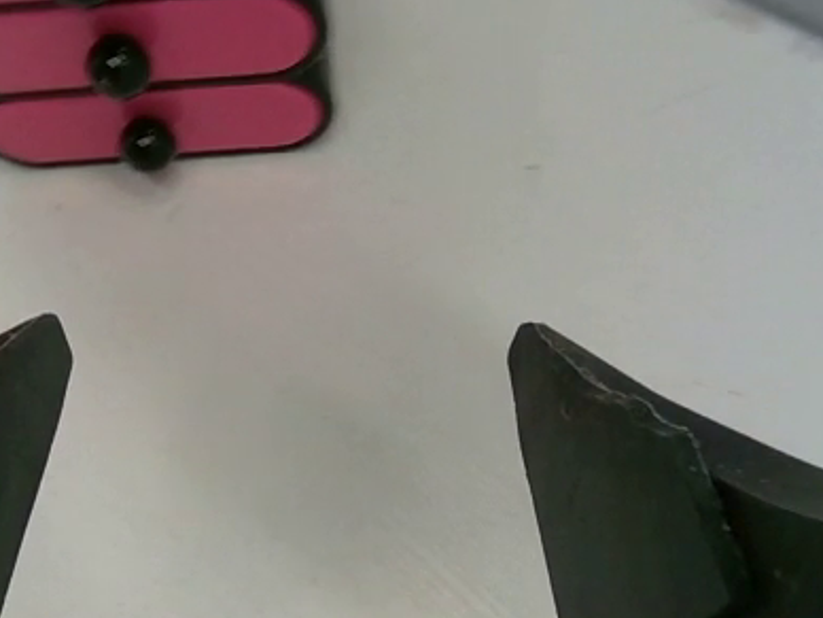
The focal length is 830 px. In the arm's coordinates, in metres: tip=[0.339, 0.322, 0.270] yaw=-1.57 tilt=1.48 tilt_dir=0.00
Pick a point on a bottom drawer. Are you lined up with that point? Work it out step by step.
Bottom drawer: pixel (68, 130)
Where the gripper would land if lowered vertically: (332, 610)
Gap right in the picture ≈ -0.138 m
Gap up in the picture ≈ 0.228 m
Picture right, in the arm's axes = (cos(yaw), sin(yaw)) = (cos(-1.57), sin(-1.57)) = (0.001, -1.000)
Picture up, in the arm's axes = (-sin(yaw), cos(yaw)) = (1.000, 0.001)
Move = gap right × picture right + gap up × picture up = -0.138 × (0.001, -1.000) + 0.228 × (1.000, 0.001) = (0.228, 0.138) m
Goal = tip + move = (0.339, 0.322) + (0.228, 0.138) = (0.567, 0.460) m
Distance to move = √(0.228² + 0.138²) = 0.267 m
Lined up (within 0.02 m)? 0.267 ≥ 0.02, so no
